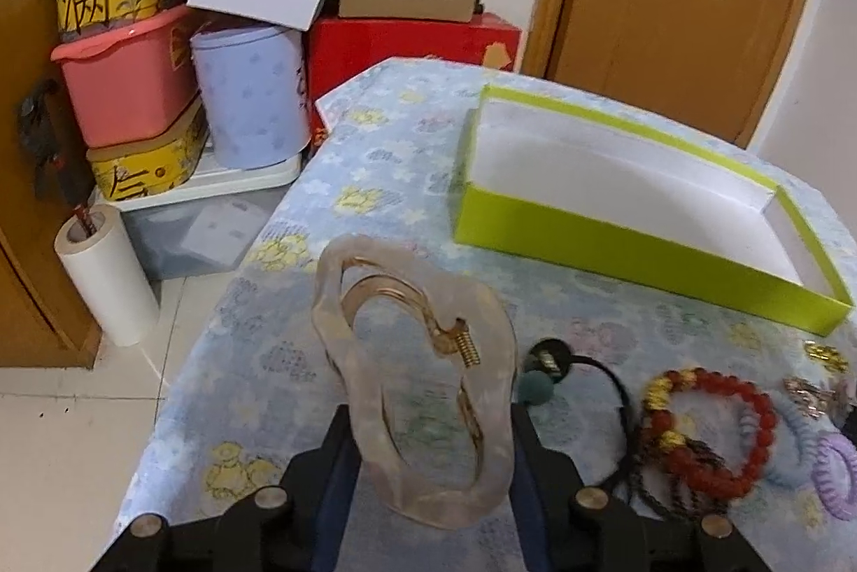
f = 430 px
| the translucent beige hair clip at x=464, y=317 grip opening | 44 mm |
